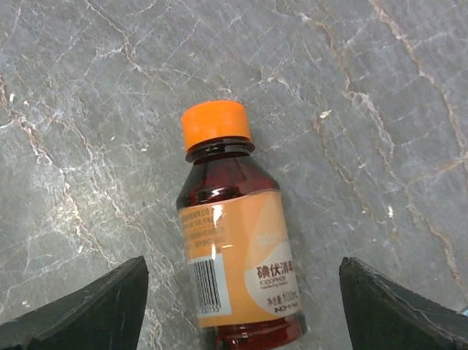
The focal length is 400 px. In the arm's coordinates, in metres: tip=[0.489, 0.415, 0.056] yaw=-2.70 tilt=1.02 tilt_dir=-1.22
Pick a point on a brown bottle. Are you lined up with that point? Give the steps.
Brown bottle: pixel (228, 201)
Spot straight below the gripper: (242, 264)
Error right in the image ≈ -0.006 m
Error up in the image ≈ 0.023 m
Image right, in the arm's axes = (cos(yaw), sin(yaw)) = (cos(-2.70), sin(-2.70)) = (-0.904, -0.427)
Image up, in the arm's axes = (-sin(yaw), cos(yaw)) = (0.427, -0.904)
Move = error right * image right + error up * image up = -0.006 * (-0.904, -0.427) + 0.023 * (0.427, -0.904) = (0.015, -0.018) m
New position = tip + move = (0.489, 0.415) + (0.015, -0.018) = (0.504, 0.397) m
Distance to move = sqrt(0.015^2 + (-0.018)^2) = 0.023 m
Lined up (within 0.02 m)? 0.023 >= 0.02, so no
